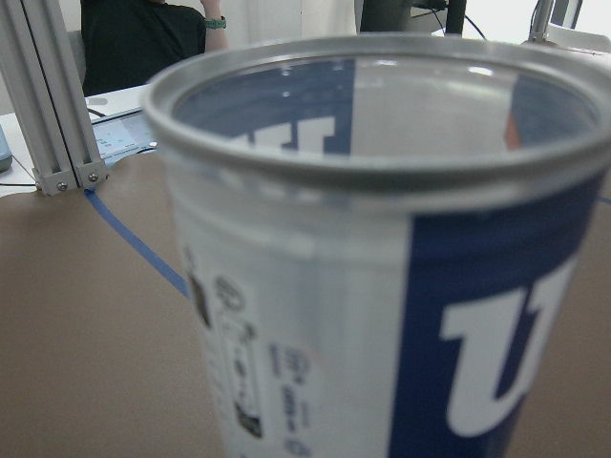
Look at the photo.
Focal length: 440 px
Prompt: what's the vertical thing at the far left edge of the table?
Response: a silver metal frame post

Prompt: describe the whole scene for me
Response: A translucent plastic cup with blue and white printing stands very close to the camera on a brown tabletop. Blue tape lines run across the surface and a metal frame post is bolted down at the left. Behind it are white tables and part of a person in a dark shirt.

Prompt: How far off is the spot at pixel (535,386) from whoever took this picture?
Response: 0.275 m

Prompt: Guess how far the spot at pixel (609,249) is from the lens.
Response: 0.394 m

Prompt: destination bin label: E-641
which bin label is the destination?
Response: E-641

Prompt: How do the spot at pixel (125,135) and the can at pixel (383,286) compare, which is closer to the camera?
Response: the can at pixel (383,286)

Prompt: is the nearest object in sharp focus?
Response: no, it's blurry

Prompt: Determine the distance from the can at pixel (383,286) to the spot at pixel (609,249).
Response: 0.382 m

